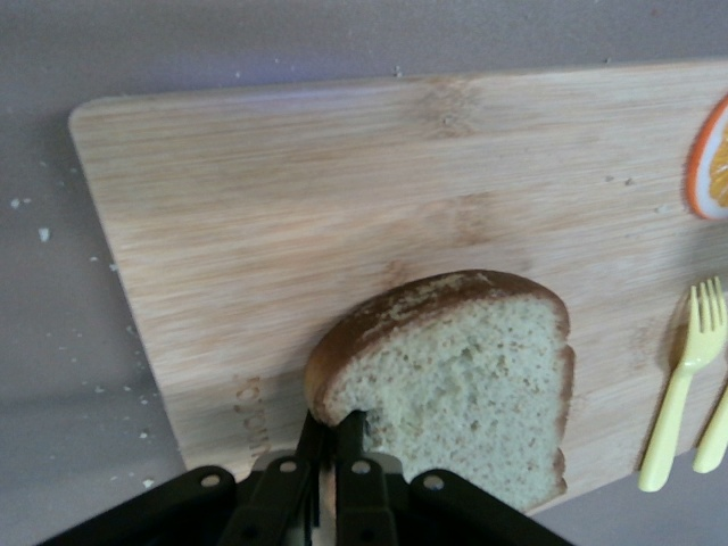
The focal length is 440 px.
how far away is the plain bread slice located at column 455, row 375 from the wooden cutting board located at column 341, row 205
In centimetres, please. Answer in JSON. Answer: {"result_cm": 7.2}
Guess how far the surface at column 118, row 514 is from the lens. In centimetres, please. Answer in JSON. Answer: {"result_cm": 9.7}
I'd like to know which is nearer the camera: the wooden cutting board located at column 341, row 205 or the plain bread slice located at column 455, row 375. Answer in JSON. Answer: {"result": "wooden cutting board"}
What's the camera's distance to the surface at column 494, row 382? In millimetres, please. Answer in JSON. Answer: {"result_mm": 162}
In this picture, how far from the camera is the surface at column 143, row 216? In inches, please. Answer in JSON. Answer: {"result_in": 4.5}
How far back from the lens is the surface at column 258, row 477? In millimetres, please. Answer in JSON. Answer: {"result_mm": 117}
